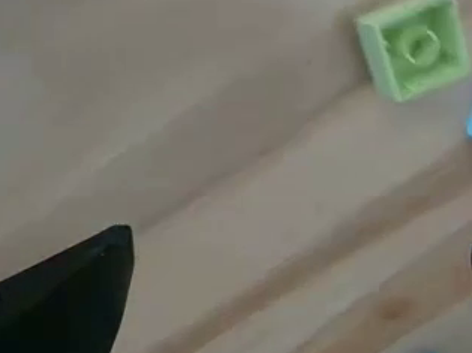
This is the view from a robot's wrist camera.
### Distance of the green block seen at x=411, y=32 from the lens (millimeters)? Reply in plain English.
The green block seen at x=411, y=32 appears at a camera distance of 176mm.

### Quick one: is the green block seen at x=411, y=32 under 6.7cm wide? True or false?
true

